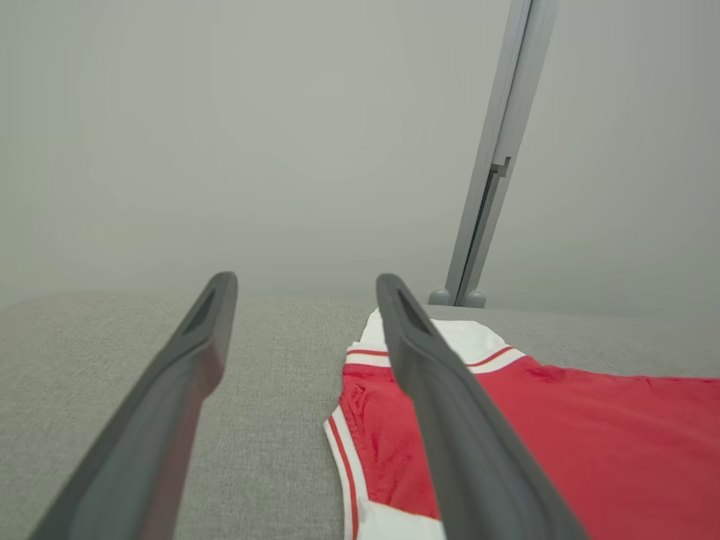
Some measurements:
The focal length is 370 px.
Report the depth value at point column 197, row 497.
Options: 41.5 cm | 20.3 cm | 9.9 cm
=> 20.3 cm
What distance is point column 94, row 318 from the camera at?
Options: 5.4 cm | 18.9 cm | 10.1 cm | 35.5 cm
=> 35.5 cm
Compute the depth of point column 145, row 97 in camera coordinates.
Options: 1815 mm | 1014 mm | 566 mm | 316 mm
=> 566 mm
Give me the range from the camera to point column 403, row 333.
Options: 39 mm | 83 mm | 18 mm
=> 83 mm
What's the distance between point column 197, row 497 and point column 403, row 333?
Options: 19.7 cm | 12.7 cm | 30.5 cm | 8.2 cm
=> 19.7 cm
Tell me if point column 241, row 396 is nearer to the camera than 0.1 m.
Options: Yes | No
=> No
